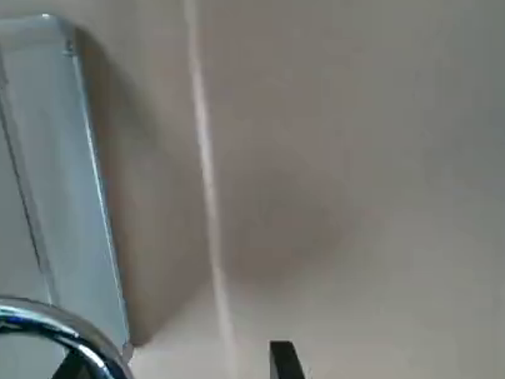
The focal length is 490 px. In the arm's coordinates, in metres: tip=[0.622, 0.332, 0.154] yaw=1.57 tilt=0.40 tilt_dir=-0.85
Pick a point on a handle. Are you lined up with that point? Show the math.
Handle: pixel (64, 320)
Where the gripper would land: (276, 192)
Error right in the image ≈ -0.029 m
Error up in the image ≈ 0.023 m, after correcting for the viewing angle (in raw pixels, the point is below the landing spot)
Image right, in the arm's axes = (cos(yaw), sin(yaw)) = (cos(1.57), sin(1.57)) = (0.001, 1.000)
Image up, in the arm's axes = (-sin(yaw), cos(yaw)) = (-1.000, 0.001)
Move = error right · image right + error up · image up = -0.029 · (0.001, 1.000) + 0.023 · (-1.000, 0.001) = (-0.023, -0.029) m
Goal = tip + move = (0.622, 0.332) + (-0.023, -0.029) = (0.599, 0.303) m
Distance to move = √((-0.023)² + (-0.029)²) = 0.037 m
Lined up (within 0.02 m)? 0.037 ≥ 0.02, so no
